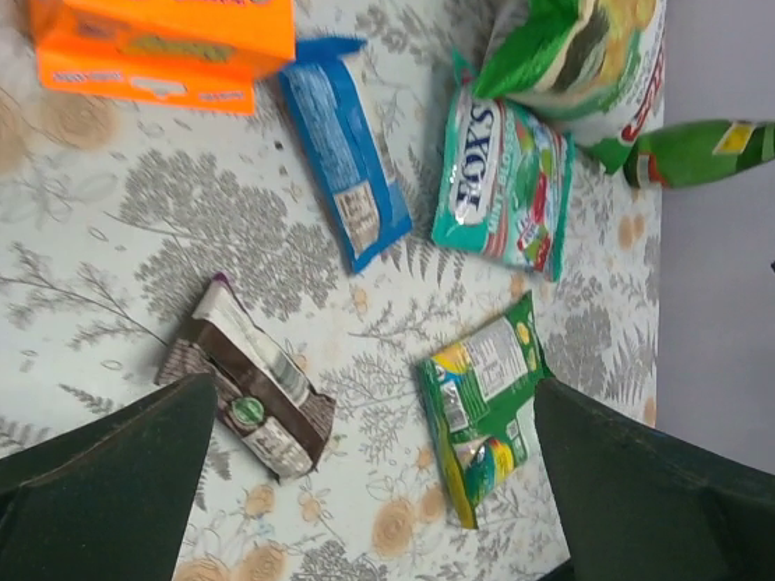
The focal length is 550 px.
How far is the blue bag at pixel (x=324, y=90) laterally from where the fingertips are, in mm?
28 millimeters left
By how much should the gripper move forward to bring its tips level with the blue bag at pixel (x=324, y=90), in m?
0.20 meters
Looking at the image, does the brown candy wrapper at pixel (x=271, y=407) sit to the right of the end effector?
No
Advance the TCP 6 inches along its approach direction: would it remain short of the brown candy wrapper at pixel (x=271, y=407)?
No
